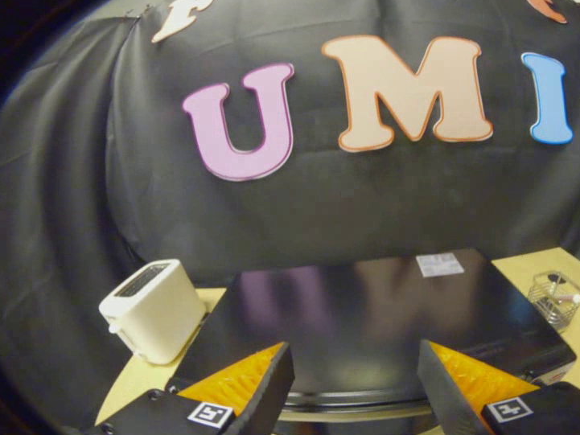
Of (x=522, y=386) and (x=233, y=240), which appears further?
(x=233, y=240)

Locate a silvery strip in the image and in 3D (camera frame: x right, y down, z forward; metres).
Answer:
(354,413), at (0.030, 0.137, 0.115)

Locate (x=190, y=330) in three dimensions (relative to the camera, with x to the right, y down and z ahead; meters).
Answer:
(-0.216, 0.246, 0.460)

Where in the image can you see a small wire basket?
(554, 297)

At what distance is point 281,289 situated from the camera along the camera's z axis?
0.284 metres

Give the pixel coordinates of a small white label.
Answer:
[439, 264]

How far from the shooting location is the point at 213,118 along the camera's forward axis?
0.582m

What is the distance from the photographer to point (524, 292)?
350 mm

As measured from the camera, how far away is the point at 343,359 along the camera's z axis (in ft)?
0.534

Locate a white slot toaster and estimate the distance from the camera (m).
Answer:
(154, 310), 0.389 m

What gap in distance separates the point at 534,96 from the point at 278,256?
31.49 inches

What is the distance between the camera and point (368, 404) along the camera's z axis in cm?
11.7

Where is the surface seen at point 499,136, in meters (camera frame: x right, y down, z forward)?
(0.438, -0.228, 0.422)

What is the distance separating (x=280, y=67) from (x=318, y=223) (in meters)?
0.423

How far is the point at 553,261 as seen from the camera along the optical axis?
0.400 meters

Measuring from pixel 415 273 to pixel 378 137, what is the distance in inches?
14.19

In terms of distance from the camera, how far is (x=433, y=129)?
0.457 meters

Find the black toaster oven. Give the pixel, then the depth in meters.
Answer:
(361, 313), 0.210 meters

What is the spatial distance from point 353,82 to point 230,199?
0.410 metres

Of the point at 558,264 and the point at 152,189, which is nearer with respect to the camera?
the point at 558,264

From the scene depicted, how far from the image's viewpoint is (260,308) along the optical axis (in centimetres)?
25.6

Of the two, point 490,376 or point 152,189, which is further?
point 152,189
